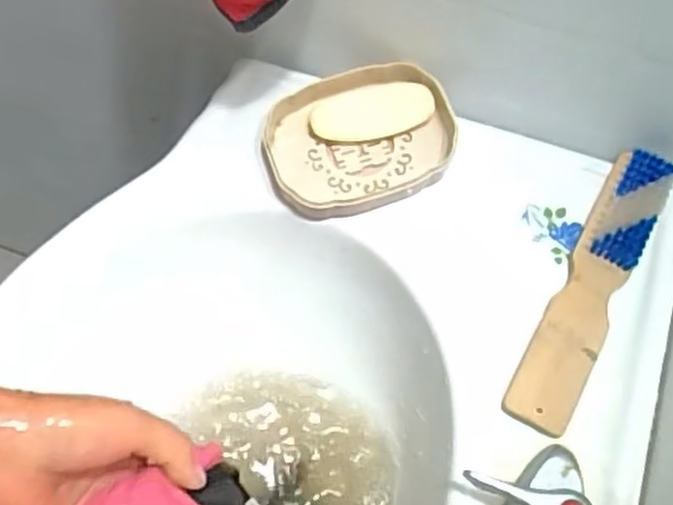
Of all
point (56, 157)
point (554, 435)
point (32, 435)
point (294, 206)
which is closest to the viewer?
point (32, 435)

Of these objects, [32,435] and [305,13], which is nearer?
[32,435]

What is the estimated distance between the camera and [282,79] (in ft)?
1.850

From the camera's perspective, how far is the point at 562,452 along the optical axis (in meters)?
0.446

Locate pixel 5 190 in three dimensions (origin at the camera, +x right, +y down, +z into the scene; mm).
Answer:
(-534, -101, 1178)

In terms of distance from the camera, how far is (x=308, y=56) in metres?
0.560

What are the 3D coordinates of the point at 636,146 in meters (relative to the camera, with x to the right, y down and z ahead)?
(0.210, -0.074, 0.525)

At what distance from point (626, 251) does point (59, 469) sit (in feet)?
1.215

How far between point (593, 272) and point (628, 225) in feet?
0.124

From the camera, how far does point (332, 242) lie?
0.528 metres

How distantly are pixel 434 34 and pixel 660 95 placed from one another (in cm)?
15.5

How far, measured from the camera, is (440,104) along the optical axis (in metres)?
0.534

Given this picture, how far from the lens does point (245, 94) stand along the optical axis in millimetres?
557

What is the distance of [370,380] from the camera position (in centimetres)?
55.5

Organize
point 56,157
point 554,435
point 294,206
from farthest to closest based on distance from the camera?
1. point 56,157
2. point 294,206
3. point 554,435

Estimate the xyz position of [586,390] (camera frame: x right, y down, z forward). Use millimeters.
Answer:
(155, 86, 465)

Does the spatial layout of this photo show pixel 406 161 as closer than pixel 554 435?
No

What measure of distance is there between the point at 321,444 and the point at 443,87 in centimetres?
27.7

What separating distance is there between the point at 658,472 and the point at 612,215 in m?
0.166

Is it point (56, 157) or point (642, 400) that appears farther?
point (56, 157)

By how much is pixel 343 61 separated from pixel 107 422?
323mm

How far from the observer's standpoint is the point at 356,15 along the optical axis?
1.700 feet

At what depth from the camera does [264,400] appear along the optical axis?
0.560 m
